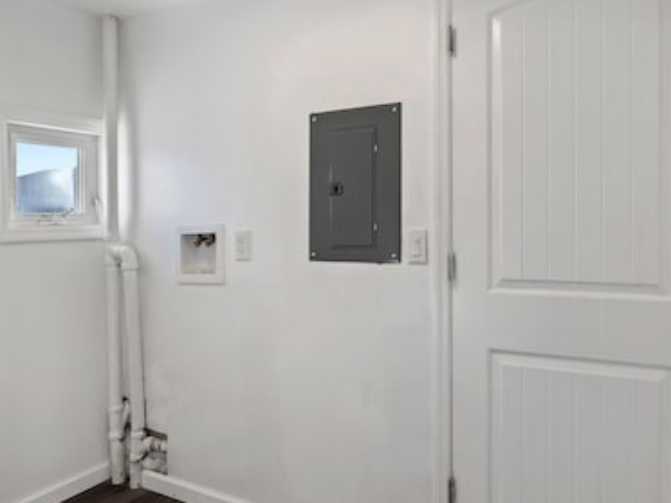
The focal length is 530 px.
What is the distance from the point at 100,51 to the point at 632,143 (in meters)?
2.51

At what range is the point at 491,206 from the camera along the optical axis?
5.65ft

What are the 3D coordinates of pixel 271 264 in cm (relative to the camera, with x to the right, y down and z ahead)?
(-26, 5, 228)

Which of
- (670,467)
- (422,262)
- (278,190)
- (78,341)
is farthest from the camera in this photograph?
(78,341)

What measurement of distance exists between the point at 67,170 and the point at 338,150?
1494 mm

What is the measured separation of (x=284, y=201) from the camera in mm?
2224

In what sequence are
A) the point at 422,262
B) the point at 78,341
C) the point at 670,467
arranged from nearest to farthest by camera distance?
the point at 670,467
the point at 422,262
the point at 78,341

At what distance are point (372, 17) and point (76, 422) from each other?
231 centimetres

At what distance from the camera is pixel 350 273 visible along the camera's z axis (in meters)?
2.05

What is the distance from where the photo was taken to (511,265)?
5.54 feet

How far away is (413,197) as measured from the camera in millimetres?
1886

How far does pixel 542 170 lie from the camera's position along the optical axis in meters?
1.62

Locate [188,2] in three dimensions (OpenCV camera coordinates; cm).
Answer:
(-67, -115, 251)

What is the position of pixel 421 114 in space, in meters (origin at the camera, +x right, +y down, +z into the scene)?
(0.31, -0.49, 1.86)

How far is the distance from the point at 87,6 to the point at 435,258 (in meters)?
2.08

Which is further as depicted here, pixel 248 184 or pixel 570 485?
pixel 248 184

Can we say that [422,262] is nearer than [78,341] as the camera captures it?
Yes

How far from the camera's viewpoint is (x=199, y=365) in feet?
8.32

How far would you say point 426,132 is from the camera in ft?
6.05

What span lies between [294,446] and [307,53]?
1602 millimetres

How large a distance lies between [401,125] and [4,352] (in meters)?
1.96

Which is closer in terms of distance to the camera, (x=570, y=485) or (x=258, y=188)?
(x=570, y=485)

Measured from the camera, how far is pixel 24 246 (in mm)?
2523
